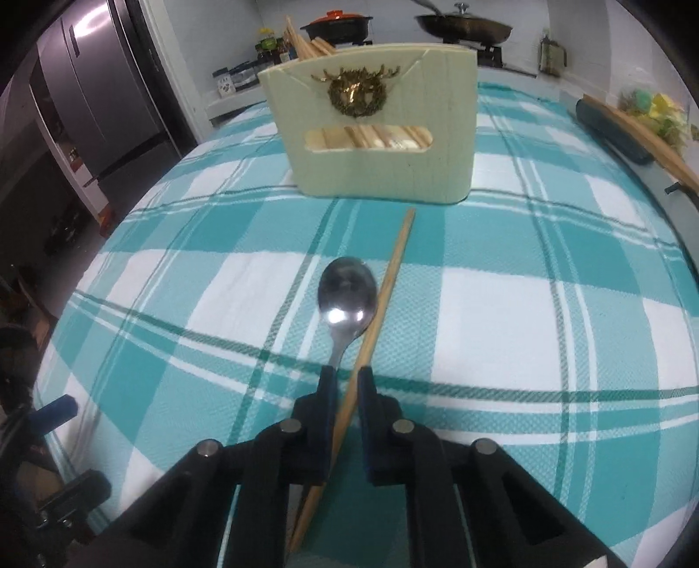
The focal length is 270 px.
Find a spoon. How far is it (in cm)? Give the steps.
Location: (348, 285)
Opposite edges: (320, 314), (375, 312)
Apparent size = √((375 - 320)² + (314 - 312)²) = 55 px
Actual size ≈ 2.9 cm
Distance = focal length × actual size / apparent size = 270 × 2.9 / 55 = 14.2 cm
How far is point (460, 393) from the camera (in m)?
0.12
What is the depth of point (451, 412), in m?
0.11
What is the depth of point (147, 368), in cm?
15.7
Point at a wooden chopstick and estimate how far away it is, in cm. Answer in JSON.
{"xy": [348, 407], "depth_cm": 12.1}
